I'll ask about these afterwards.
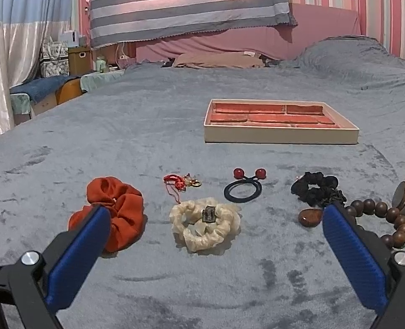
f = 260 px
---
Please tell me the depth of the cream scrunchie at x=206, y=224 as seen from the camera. Roughly 281 millimetres
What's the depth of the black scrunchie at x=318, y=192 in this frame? Roughly 309 millimetres
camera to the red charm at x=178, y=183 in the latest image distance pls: Roughly 367 millimetres
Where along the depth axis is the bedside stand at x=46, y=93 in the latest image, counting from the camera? Roughly 1656 millimetres
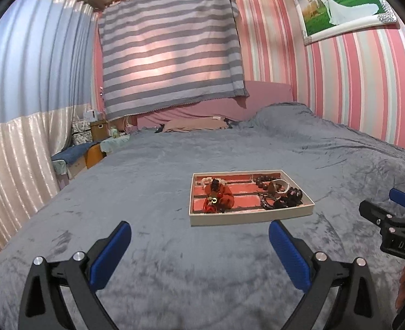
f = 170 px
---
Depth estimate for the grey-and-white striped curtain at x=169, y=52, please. Roughly 1629 millimetres
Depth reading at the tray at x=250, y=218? Roughly 369 millimetres
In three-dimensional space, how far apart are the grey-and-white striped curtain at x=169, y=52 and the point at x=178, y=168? Roughly 1634 millimetres
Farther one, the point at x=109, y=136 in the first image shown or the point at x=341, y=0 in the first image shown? The point at x=341, y=0 in the first image shown
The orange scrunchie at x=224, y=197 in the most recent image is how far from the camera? Roughly 428 millimetres
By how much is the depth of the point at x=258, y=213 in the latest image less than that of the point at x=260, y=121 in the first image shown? 268 millimetres
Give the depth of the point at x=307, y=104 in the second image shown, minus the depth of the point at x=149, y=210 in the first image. 1294 millimetres
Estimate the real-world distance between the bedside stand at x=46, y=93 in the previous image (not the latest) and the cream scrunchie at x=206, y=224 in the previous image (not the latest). Roughly 1911 millimetres
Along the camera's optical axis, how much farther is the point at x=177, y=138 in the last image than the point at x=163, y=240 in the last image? Roughly 987 millimetres
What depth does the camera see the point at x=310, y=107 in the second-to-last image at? Roughly 685 millimetres
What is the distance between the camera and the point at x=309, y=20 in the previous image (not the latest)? Roughly 1797 millimetres
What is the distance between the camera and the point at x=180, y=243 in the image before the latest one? Roughly 267 millimetres
